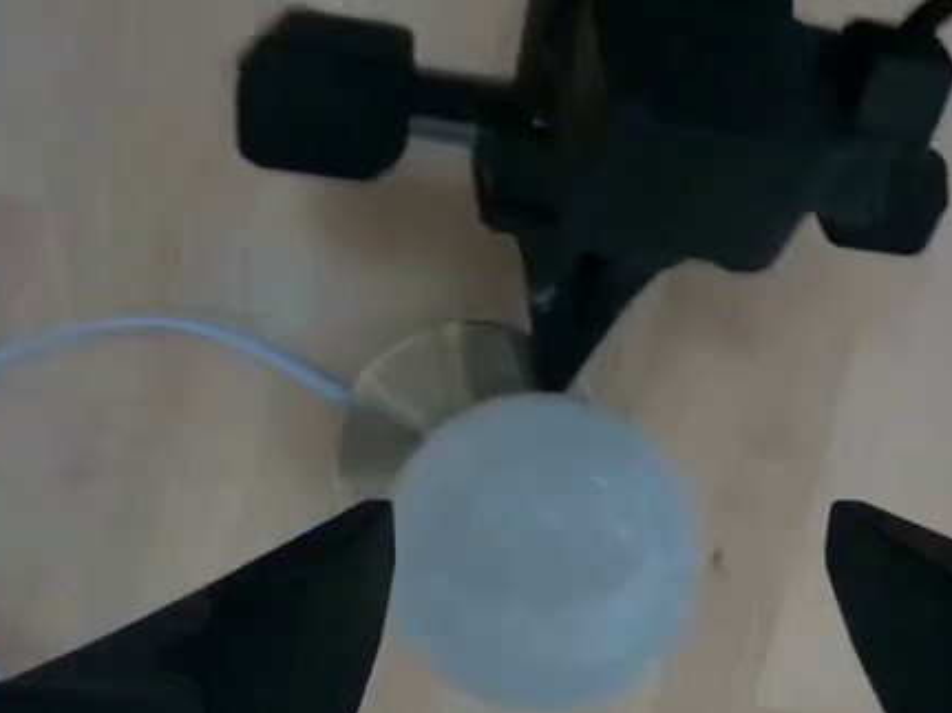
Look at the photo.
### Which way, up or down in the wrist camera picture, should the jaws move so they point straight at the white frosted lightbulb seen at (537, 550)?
down

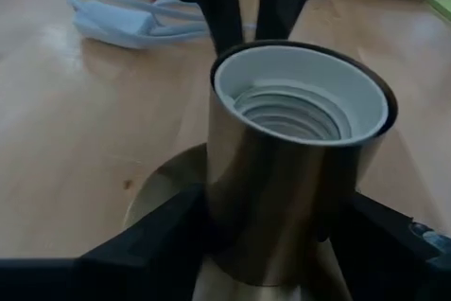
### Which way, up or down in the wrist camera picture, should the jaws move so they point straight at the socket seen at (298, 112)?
up

